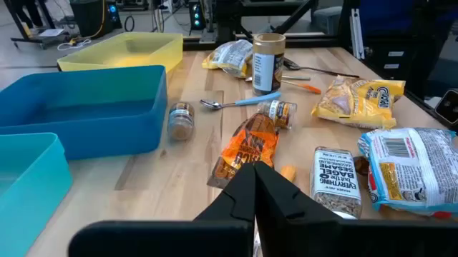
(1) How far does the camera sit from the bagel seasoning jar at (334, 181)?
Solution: approximately 9.2 inches
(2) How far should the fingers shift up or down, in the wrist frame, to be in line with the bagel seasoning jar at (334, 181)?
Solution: 2.9 inches down
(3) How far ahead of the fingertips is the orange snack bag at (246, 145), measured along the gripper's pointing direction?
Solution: approximately 7.6 inches
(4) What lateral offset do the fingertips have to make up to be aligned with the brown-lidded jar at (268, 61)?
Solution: 2.3 inches to the right
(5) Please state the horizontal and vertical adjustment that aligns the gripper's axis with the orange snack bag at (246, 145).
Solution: 0.4 inches to the right, 2.8 inches down
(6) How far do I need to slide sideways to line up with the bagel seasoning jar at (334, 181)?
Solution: 3.7 inches to the right
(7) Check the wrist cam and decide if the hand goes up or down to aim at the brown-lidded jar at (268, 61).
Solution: up
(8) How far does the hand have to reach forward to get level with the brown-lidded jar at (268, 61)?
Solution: approximately 13.6 inches
